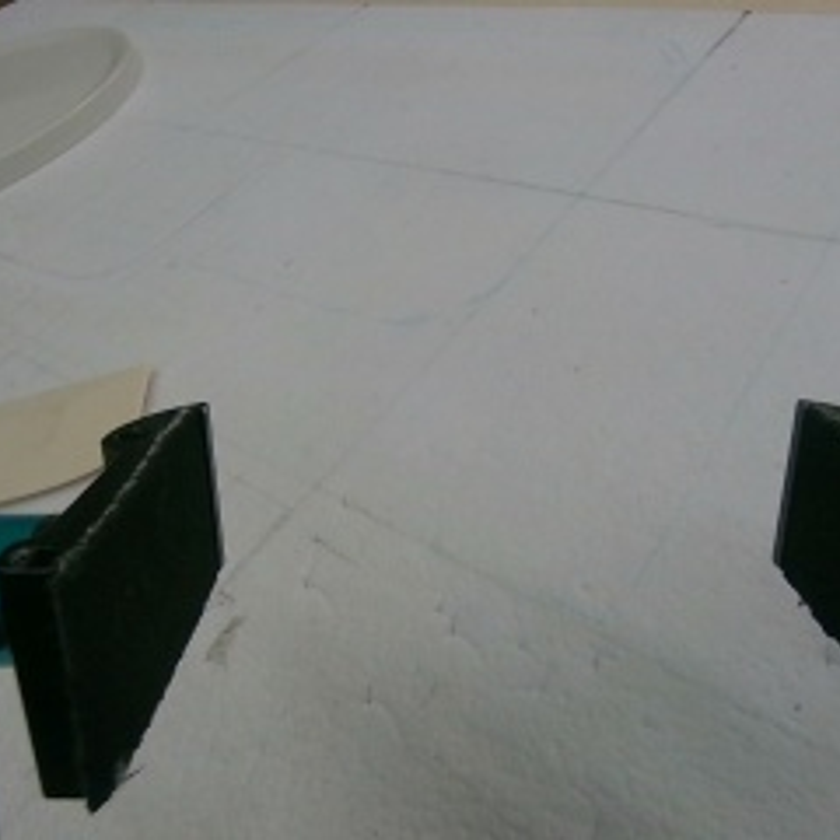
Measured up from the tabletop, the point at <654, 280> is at 0 millimeters.
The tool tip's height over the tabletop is 43 millimeters.
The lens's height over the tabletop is 128 millimeters.
